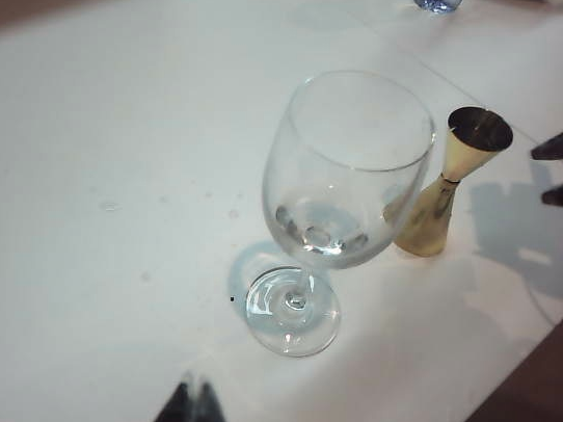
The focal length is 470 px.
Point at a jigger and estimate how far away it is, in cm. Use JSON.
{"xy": [478, 133], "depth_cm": 33.1}
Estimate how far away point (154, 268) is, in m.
0.38
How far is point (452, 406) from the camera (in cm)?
33.3
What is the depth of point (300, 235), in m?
0.26
